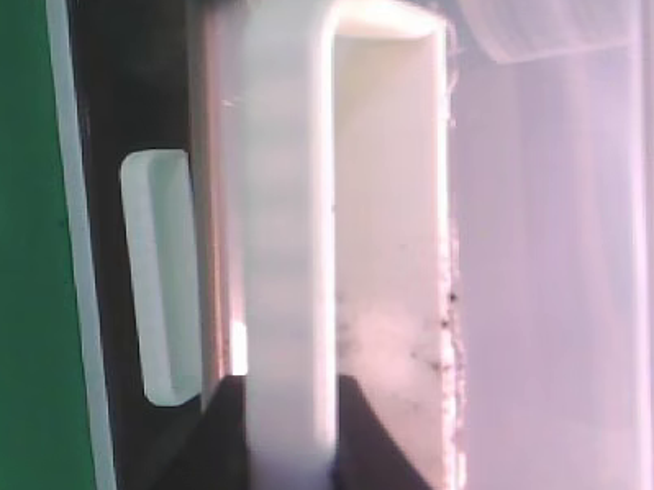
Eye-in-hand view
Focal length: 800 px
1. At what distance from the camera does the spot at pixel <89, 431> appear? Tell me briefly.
352 millimetres from the camera.
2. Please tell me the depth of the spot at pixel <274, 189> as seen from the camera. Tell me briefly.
About 92 millimetres.
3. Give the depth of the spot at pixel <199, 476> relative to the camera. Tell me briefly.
About 86 millimetres.
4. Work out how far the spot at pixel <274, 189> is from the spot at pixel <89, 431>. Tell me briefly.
I get 291 millimetres.
